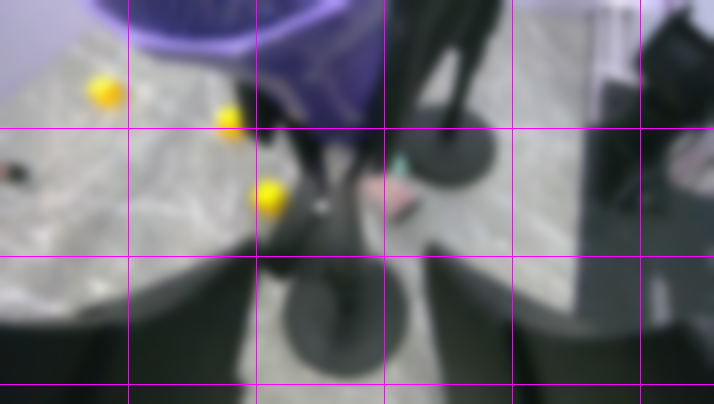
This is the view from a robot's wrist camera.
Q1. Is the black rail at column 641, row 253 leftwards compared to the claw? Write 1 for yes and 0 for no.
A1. 0

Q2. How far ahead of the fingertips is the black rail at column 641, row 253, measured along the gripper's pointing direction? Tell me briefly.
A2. The black rail at column 641, row 253: 10.6 centimetres.

